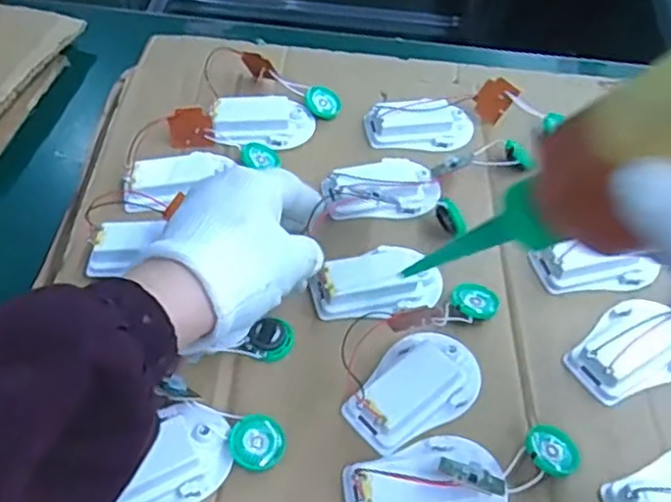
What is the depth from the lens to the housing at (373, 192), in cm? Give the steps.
Opposite edges: (320, 189), (441, 188)
True span across the line of sight ≈ 8.3 cm
Span in the image = √((441 - 320)² + (189 - 188)²) = 121 px
Focal length ≈ 690 px
Distance from the camera = focal length × true span / span in the image = 690 × 8.3 / 121 = 47.3 cm
